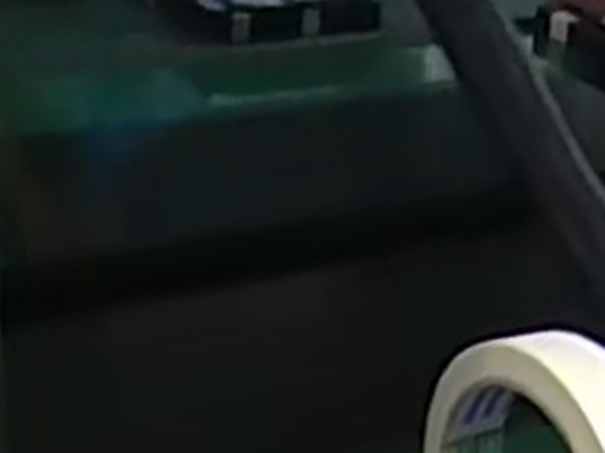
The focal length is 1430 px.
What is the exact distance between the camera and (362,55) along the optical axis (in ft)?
3.761

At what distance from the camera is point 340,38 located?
3.748 feet

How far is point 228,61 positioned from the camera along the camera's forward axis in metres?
1.124

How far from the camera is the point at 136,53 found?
117.8cm

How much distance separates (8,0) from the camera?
117.5 centimetres

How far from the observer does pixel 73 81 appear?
1.172 m

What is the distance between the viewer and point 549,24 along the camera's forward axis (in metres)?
1.252
